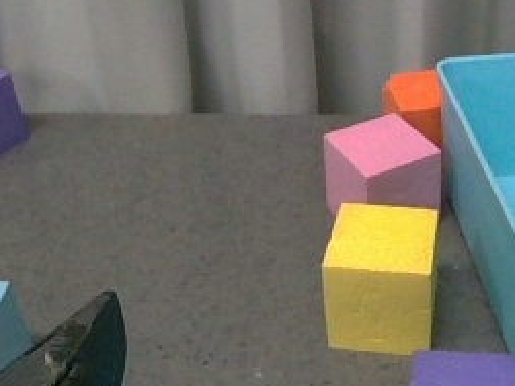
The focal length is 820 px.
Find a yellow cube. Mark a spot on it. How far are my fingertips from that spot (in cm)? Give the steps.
Where the fingertips would meet: at (440, 315), depth: about 10.0 cm
Yellow cube: at (378, 269), depth: about 42.3 cm
Ahead = object depth - fingertip depth = 42.3 - 10.0 = 32.3 cm
Right of the fingertips: about -0.7 cm
Down from the fingertips: about 4.9 cm
Distance = sqrt(ahead^2 + right^2 + down^2) = sqrt(32.3^2 + (-0.7)^2 + 4.9^2) = 32.7 cm
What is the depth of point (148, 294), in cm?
50.3
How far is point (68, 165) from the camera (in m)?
0.635
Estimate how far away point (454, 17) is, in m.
0.708
